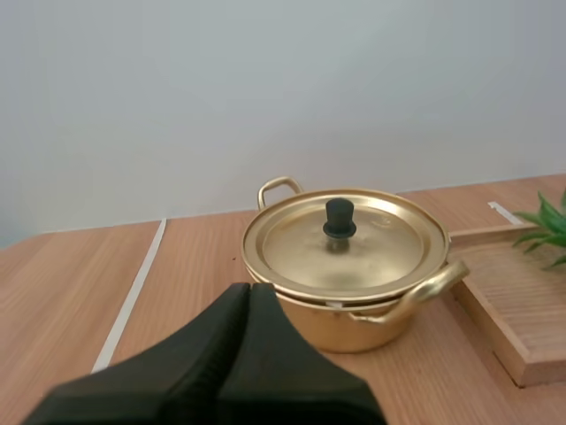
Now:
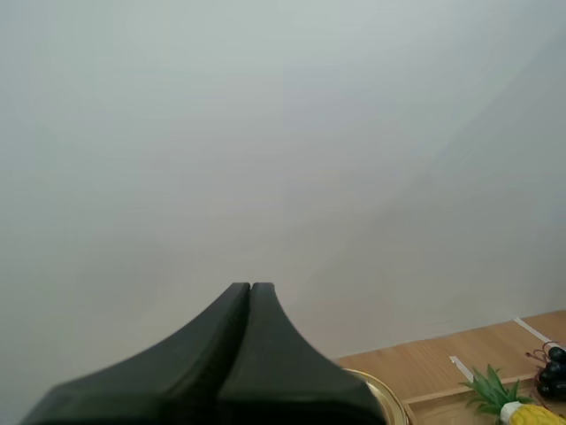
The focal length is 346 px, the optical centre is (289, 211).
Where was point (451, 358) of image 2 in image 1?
[490, 203]
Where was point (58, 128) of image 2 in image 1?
out of view
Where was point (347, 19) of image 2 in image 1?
out of view
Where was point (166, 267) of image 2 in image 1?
[123, 46]
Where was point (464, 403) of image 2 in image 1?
[511, 242]
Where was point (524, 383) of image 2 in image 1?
out of view
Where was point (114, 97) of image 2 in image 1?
out of view
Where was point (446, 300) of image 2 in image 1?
[494, 136]
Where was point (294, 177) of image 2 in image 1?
out of view
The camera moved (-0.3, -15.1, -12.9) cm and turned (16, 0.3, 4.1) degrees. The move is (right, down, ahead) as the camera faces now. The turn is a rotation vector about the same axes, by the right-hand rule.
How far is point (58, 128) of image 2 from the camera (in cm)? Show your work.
Match in image 1: out of view, so can't triangulate
Estimated depth ≈ 48.2 cm
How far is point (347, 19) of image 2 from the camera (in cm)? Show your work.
Match in image 1: out of view, so can't triangulate
Estimated depth ≈ 49.1 cm
